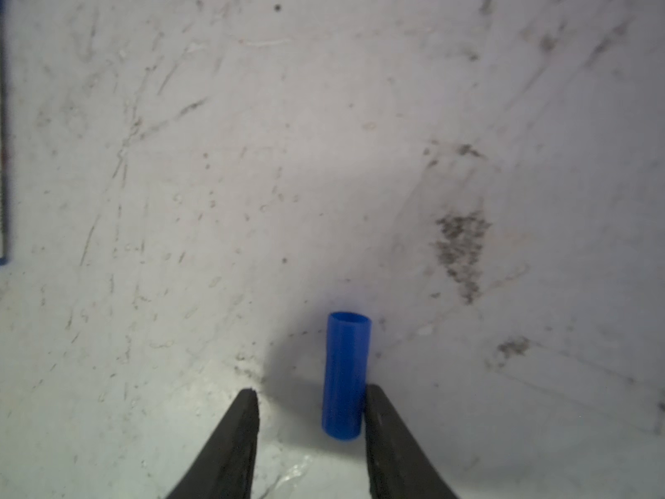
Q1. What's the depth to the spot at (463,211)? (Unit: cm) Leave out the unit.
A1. 9.3

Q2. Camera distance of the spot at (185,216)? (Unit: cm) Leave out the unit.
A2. 10.1

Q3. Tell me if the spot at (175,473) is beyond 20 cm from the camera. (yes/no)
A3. No.

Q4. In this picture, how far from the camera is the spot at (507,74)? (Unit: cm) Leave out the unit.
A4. 8.9

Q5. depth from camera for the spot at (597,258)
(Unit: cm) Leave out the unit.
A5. 9.1

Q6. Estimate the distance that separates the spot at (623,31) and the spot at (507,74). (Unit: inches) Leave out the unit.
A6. 1.2

